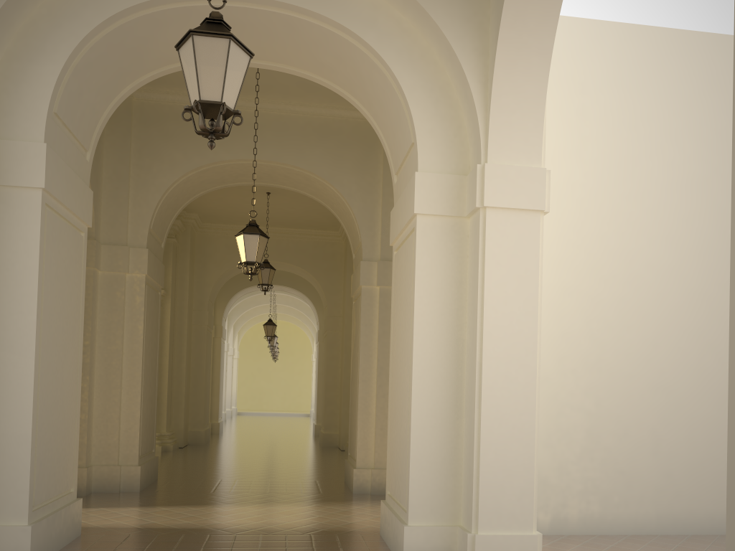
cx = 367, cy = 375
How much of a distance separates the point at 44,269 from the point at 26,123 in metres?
1.36

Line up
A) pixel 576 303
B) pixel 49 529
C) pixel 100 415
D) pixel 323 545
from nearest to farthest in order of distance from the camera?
1. pixel 49 529
2. pixel 323 545
3. pixel 576 303
4. pixel 100 415

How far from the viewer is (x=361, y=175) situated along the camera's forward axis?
10.9 m

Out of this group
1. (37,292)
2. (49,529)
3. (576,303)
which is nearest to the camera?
(37,292)

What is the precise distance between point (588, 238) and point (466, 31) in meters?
3.18

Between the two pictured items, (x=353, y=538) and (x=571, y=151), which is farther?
(x=571, y=151)

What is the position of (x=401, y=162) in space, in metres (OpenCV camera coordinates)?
(0.39, -2.44, 7.19)

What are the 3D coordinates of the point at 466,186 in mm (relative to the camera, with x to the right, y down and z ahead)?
(1014, -1934, 6411)

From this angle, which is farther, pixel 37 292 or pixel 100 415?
pixel 100 415

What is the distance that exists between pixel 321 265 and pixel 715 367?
12.9 m

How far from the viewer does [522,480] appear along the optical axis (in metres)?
6.07

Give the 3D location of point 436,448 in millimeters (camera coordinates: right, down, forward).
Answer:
(695, 741, 6373)

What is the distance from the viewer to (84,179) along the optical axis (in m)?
7.12

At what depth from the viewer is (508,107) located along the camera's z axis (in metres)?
6.08

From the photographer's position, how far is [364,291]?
10.9 meters

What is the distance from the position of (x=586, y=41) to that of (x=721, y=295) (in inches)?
149

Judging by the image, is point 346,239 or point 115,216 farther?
point 346,239

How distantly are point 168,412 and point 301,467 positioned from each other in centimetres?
508

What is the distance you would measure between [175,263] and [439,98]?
12.6 meters

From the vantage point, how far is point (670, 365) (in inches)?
324

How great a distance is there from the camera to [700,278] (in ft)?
27.3

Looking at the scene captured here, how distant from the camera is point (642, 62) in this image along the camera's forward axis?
27.2ft

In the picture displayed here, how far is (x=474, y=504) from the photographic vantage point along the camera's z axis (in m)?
6.04
